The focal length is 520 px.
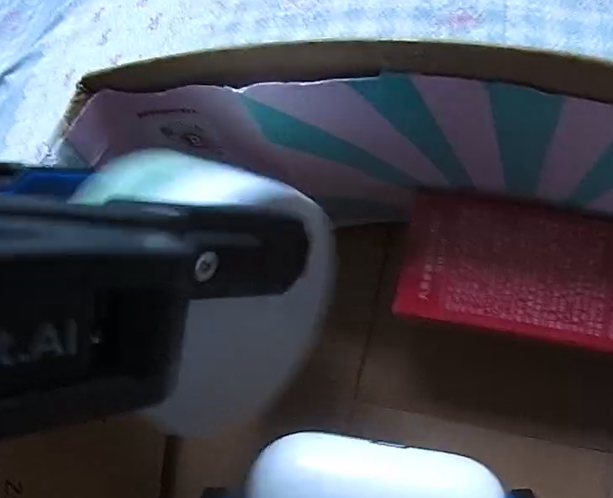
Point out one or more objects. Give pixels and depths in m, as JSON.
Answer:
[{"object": "red carton", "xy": [557, 283], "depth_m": 0.137}]

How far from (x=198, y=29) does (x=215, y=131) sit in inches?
6.32

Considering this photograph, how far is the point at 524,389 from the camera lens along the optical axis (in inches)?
6.36

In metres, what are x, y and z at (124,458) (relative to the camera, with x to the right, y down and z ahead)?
(-0.070, 0.075, 0.174)

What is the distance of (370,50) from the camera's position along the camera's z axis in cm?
11.7

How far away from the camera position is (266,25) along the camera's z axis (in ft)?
0.873

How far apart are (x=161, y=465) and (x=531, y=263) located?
0.522 feet

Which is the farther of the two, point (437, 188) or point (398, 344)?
point (398, 344)

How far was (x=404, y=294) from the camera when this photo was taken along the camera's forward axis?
153mm

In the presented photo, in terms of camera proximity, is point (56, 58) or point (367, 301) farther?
point (56, 58)

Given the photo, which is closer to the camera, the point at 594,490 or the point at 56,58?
the point at 594,490

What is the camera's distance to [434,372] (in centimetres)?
17.5

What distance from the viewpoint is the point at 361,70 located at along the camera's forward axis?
12.3 cm

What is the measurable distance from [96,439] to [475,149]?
155 mm

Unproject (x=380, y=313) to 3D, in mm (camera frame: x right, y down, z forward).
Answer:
(27, 24, 189)

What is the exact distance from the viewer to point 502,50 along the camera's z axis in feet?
0.341

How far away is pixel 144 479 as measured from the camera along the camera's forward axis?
18.2 cm

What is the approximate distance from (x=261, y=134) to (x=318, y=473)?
0.338ft
